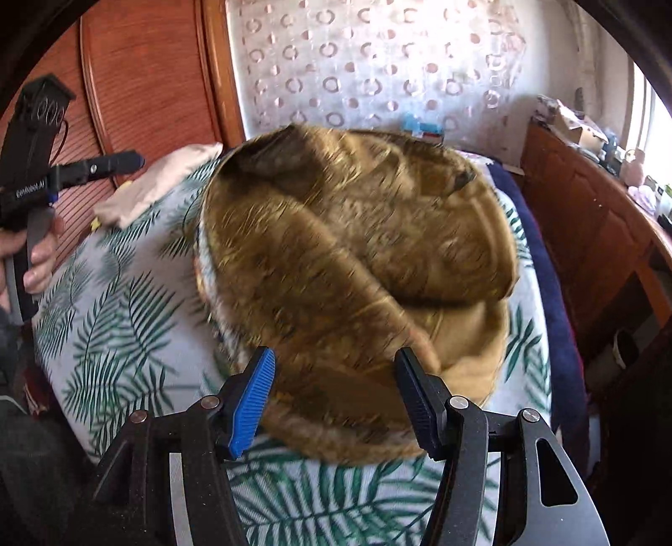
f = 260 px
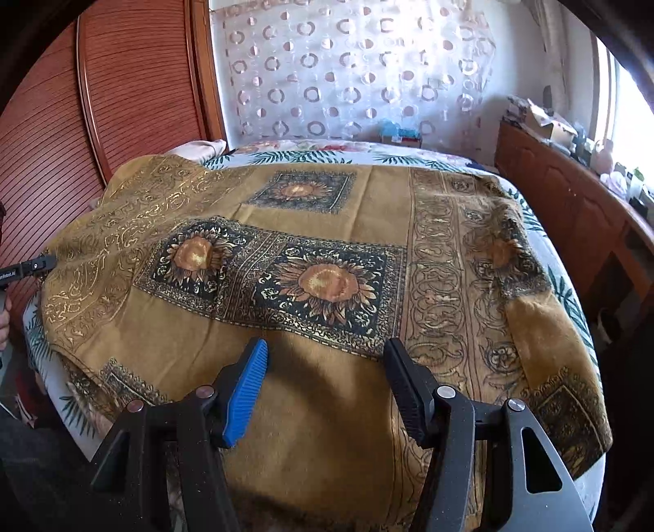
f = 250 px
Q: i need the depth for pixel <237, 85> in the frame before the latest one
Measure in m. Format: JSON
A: {"answer_m": 1.673}
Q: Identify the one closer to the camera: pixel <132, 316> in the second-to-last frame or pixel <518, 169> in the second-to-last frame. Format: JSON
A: {"answer": "pixel <132, 316> in the second-to-last frame"}
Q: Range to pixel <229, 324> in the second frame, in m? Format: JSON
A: {"answer_m": 0.142}
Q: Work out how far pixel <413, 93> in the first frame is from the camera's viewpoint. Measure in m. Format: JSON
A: {"answer_m": 1.497}
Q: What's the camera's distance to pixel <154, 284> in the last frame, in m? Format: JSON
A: {"answer_m": 0.168}
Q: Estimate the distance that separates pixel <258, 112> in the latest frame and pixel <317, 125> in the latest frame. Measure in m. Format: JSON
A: {"answer_m": 0.540}
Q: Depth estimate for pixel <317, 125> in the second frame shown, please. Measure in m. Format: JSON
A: {"answer_m": 1.805}
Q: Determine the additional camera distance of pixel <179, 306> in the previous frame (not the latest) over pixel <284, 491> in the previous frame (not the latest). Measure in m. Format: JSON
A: {"answer_m": 0.117}
